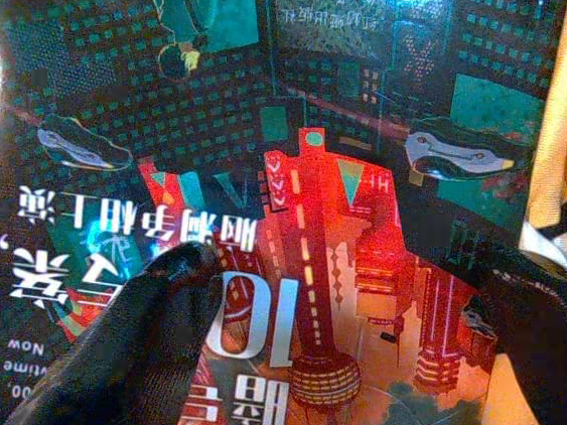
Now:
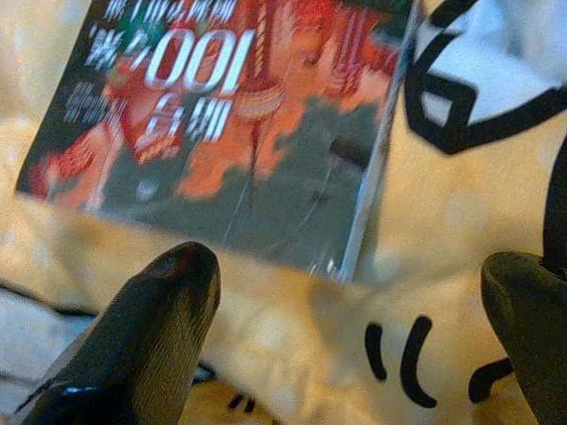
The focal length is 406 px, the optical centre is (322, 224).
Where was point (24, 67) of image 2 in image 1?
out of view
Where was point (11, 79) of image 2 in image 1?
out of view
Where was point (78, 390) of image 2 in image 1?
on the gripper
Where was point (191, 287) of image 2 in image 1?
on the gripper
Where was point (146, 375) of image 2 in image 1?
on the gripper
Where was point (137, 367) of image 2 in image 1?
on the gripper
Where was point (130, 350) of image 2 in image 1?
on the gripper
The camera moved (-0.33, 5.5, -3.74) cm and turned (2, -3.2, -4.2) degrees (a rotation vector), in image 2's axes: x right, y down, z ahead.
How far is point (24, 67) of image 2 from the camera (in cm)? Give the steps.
In image 1: out of view, so can't triangulate
Depth ≈ 17.8 cm
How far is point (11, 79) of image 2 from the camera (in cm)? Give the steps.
In image 1: out of view, so can't triangulate
Depth ≈ 18.3 cm
